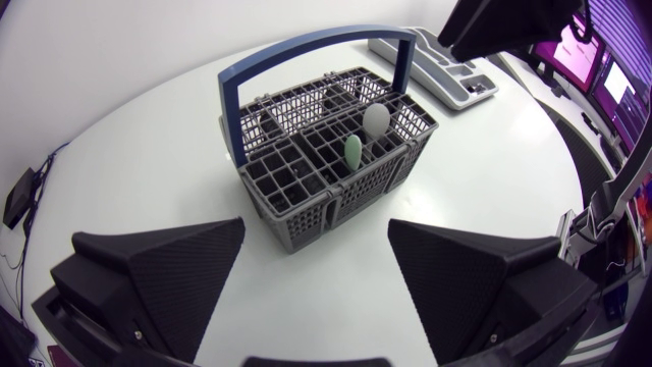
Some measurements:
Is the distance from the camera to point (314,313) smaller than the distance from the camera to point (356,15)?
Yep.
Is the distance from the camera to point (311,329) smaller than the distance from the camera to point (156,234)?
Nope.
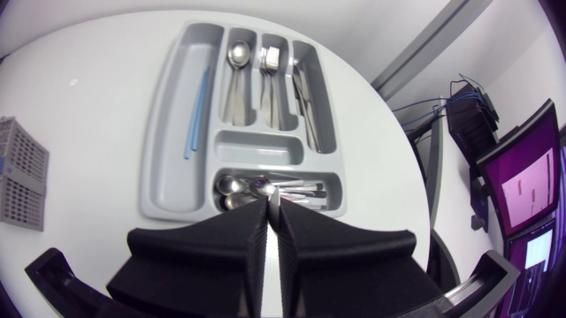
Is the distance from the camera to point (216,14) smaller than the distance from the camera to point (214,96)?
Nope.
Is the distance from the camera to point (111,213) smaller than the distance from the camera to point (358,76)?
Yep.
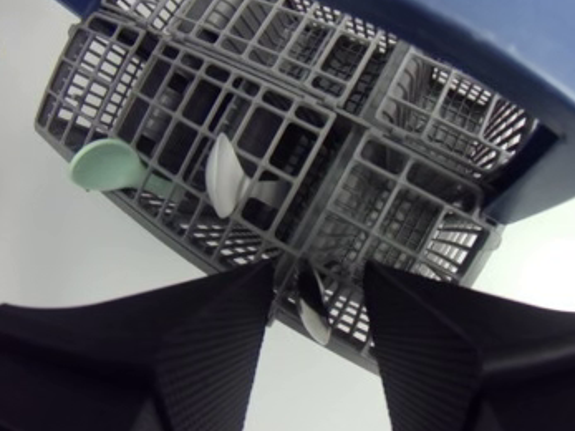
Is the distance from the camera to point (355,37) smaller than the distance from the camera to point (20,30)?
Yep.
Is the distance from the camera to point (70,208) smaller than the distance from the camera to point (547,203)?
Nope.
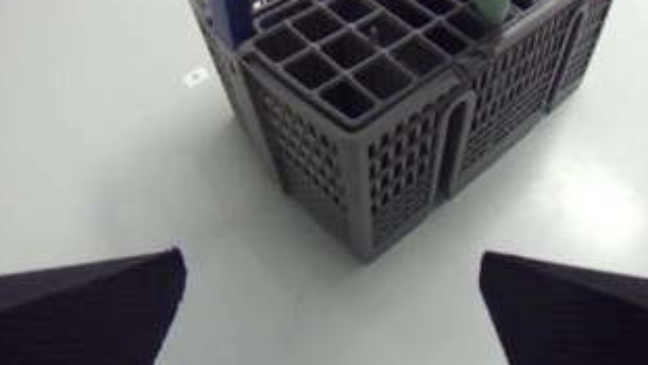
Is the distance from the camera to point (503,109) smaller than the distance from the camera to point (28,34)?
Yep.
Is the distance from the camera to point (46,307) smaller than the distance from the camera to point (363,226)?
Yep.
